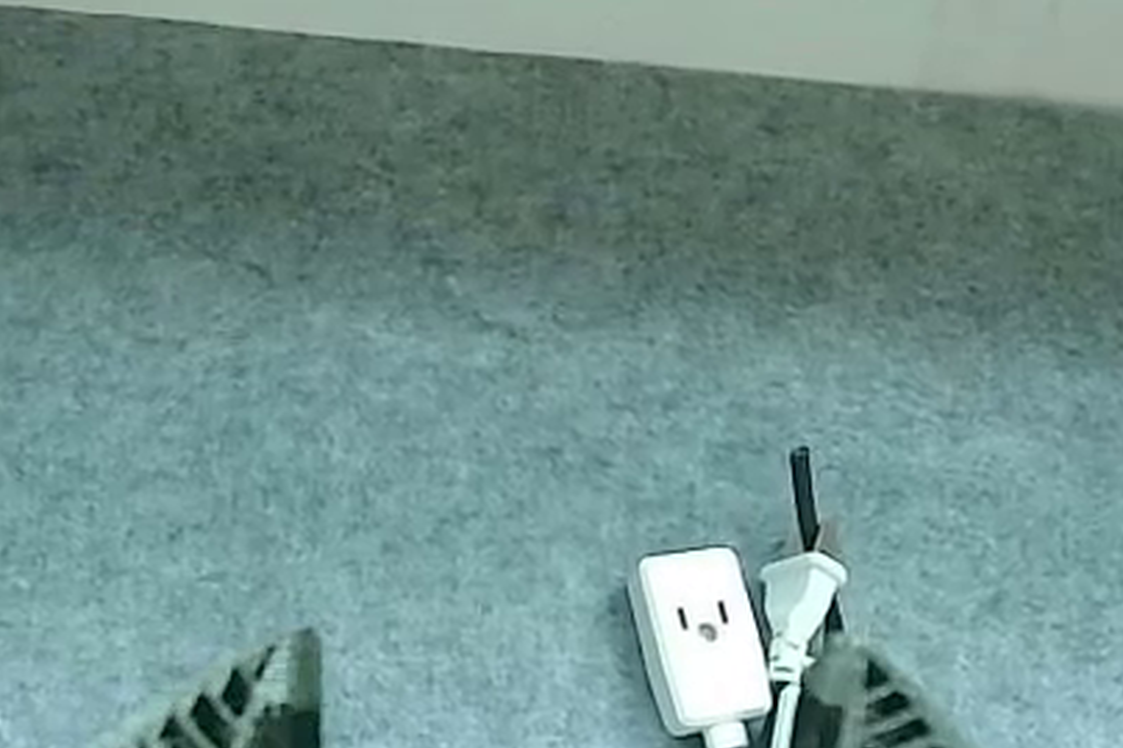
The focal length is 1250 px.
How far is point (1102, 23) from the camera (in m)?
0.44
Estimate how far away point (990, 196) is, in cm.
45.0
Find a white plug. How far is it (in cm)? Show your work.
Location: (693, 607)
Edges: (646, 665), (759, 636)
Apparent size = √((759 − 646)² + (665 − 636)²) = 117 px
Physical size ≈ 3.3 cm
Depth = focal length × physical size ÷ apparent size = 1250 × 3.3 ÷ 117 = 35.3 cm
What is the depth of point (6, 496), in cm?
37.1
